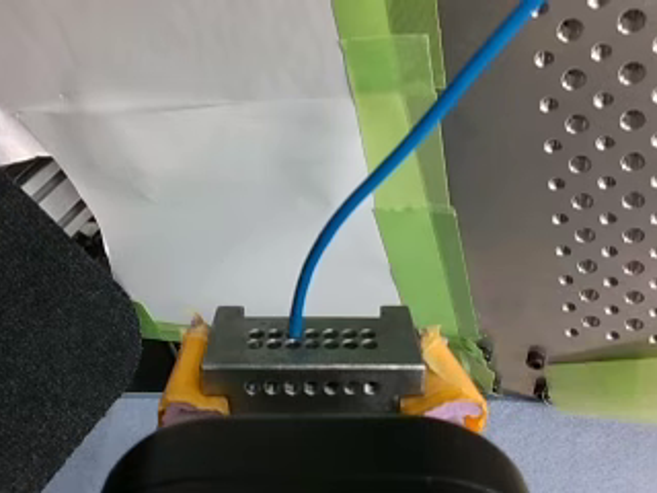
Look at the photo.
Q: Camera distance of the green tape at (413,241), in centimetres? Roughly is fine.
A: That's 34 centimetres.
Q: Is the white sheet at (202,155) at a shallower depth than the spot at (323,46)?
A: no
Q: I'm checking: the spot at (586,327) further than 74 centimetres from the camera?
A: no
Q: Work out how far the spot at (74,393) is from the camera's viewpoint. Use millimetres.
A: Roughly 465 millimetres from the viewpoint.
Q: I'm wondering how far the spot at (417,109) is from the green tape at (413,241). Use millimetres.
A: The distance is about 81 millimetres.
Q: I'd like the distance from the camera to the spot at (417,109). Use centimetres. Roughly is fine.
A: I'd say 28 centimetres.
